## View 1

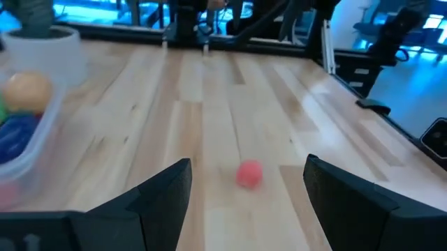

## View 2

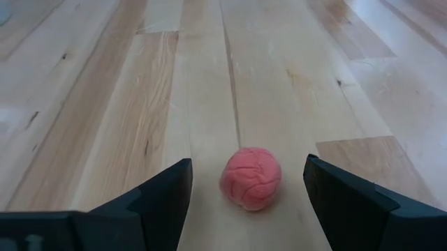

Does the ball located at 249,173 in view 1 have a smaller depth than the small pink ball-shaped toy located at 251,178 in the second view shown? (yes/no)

no

